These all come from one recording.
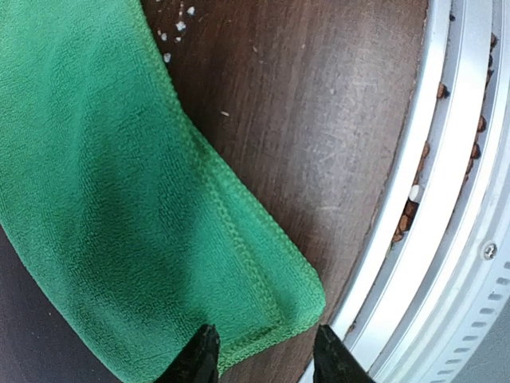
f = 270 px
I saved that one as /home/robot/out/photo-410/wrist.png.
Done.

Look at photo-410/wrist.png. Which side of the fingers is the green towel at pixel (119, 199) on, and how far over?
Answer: 0.063 m left
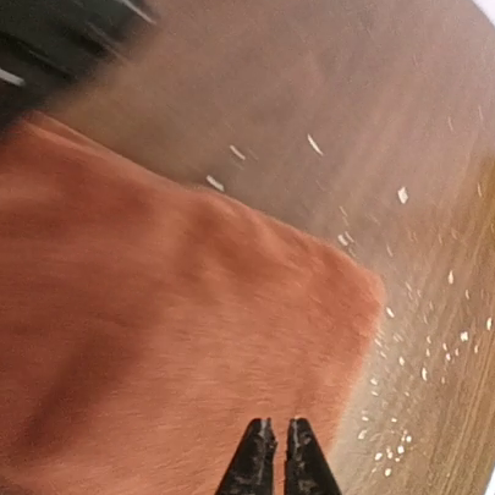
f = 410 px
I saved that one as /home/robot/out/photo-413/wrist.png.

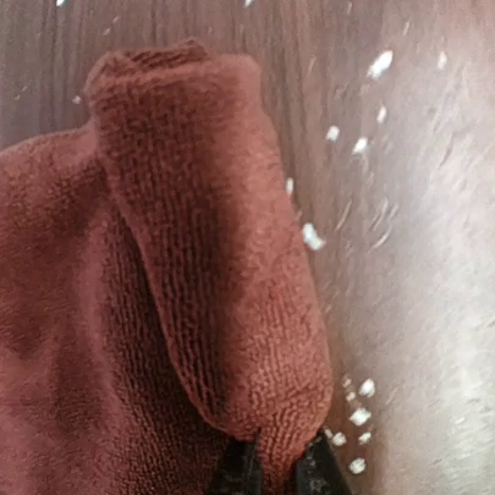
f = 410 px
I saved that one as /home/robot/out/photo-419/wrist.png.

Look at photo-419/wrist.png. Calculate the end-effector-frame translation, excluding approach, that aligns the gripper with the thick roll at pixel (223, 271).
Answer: 0.012 m left; 0.041 m up
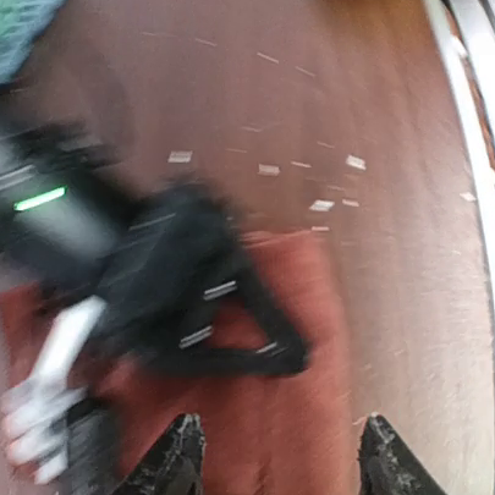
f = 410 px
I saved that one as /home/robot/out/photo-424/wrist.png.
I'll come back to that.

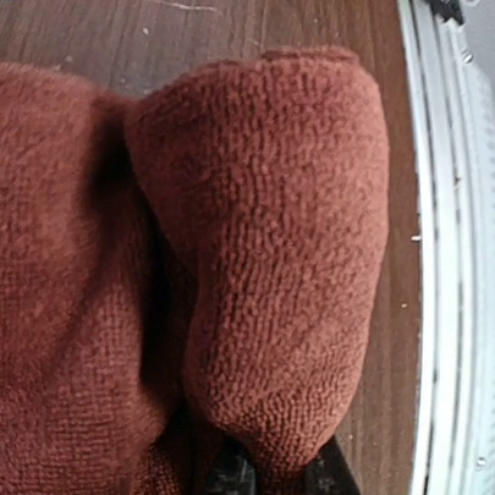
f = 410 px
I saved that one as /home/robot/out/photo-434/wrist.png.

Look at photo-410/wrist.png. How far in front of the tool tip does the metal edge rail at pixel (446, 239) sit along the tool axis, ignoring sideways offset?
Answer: 0.033 m
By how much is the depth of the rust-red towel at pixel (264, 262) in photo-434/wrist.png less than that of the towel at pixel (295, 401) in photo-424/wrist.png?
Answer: 0.136 m
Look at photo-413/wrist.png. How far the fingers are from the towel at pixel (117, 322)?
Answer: 0.090 m
